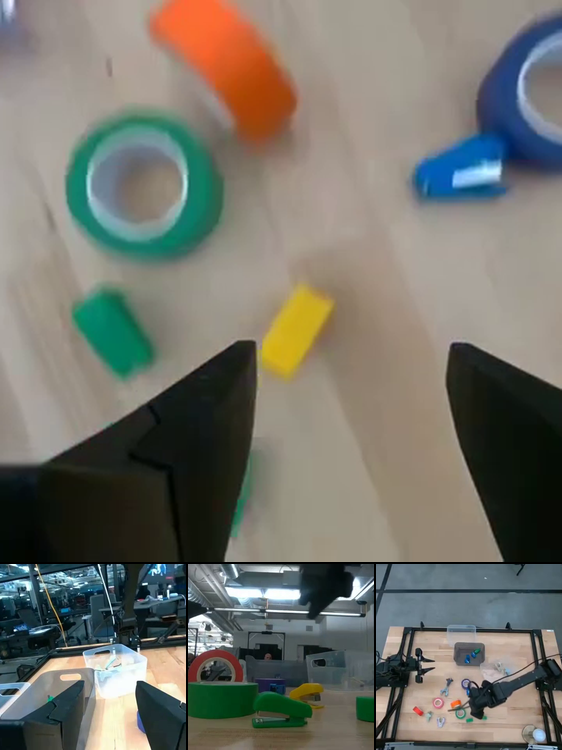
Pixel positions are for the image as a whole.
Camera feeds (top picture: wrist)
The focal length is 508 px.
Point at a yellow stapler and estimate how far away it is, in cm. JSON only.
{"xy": [297, 328], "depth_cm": 20.9}
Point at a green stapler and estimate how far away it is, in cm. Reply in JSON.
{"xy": [110, 331], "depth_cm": 21.4}
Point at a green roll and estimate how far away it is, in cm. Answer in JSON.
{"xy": [144, 185], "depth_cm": 23.1}
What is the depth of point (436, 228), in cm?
22.4
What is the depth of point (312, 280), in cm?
22.7
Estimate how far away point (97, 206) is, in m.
0.208
